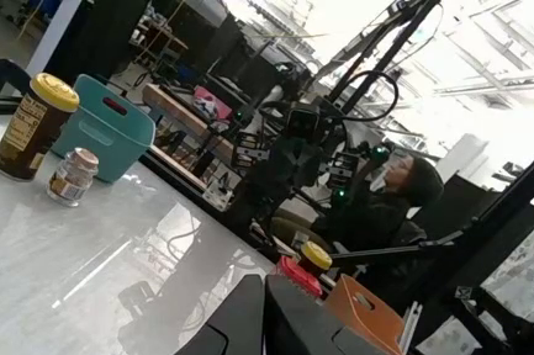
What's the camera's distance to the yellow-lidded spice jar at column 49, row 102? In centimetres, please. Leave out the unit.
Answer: 40.2
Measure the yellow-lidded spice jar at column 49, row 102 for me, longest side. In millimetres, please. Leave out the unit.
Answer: 117
